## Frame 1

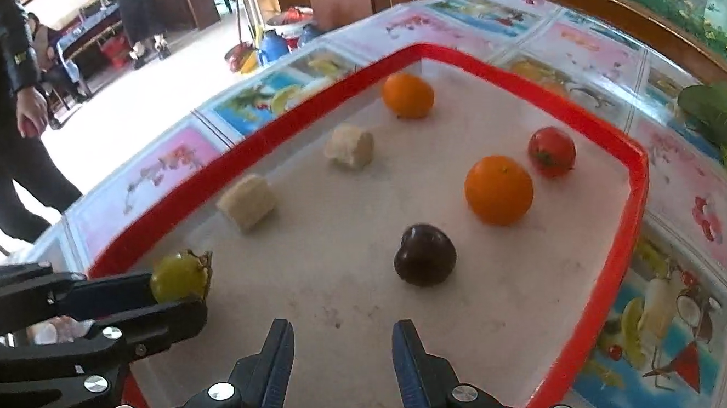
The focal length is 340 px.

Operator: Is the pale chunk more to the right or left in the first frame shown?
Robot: left
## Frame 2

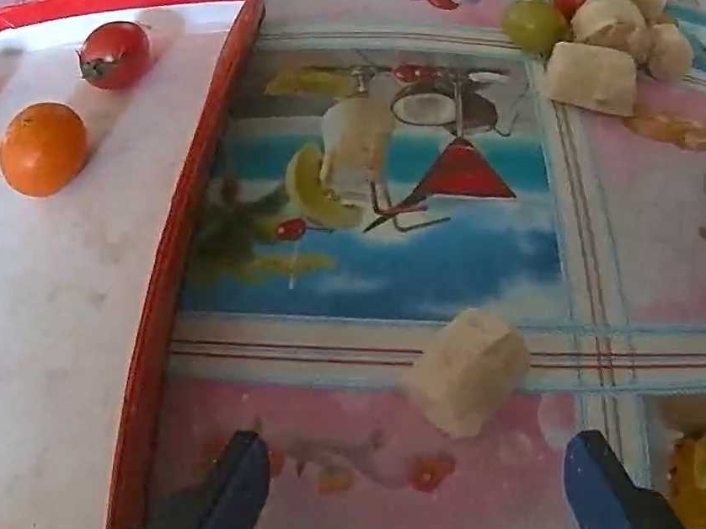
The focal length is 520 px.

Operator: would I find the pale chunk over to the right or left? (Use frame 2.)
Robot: right
